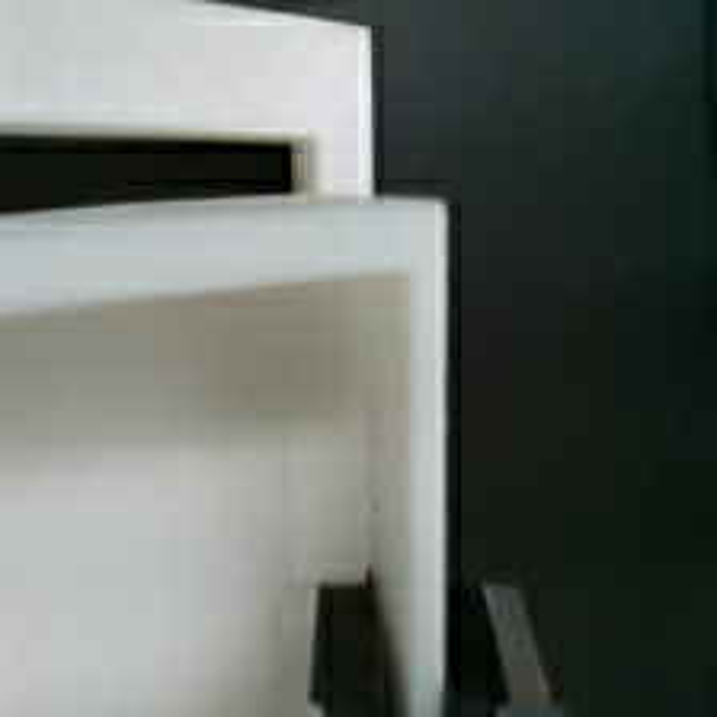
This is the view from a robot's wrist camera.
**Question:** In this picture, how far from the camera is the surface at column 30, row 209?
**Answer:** Its depth is about 156mm.

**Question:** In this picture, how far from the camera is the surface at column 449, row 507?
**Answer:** Its depth is about 234mm.

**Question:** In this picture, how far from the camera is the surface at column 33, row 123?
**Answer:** Its depth is about 130mm.

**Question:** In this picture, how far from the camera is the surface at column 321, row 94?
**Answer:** Its depth is about 161mm.

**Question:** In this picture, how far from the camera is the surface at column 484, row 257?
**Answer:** Its depth is about 231mm.

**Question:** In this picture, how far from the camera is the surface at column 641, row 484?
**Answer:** Its depth is about 289mm.

